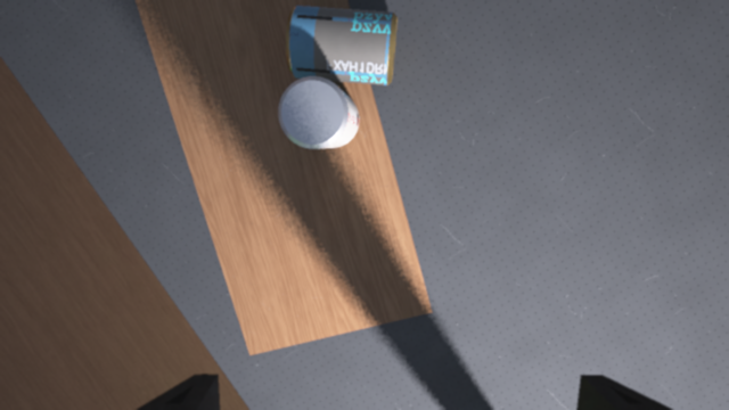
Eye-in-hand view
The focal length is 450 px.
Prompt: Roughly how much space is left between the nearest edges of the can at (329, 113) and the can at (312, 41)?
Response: 0.7 cm

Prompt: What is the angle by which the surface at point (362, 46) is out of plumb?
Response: 81°

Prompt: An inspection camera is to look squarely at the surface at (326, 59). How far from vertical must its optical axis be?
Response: 34°

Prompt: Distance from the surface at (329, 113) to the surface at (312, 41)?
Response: 9.2 cm

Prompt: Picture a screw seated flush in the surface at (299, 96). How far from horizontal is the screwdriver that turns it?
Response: 90°

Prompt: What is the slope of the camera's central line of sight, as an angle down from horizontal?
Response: 81°

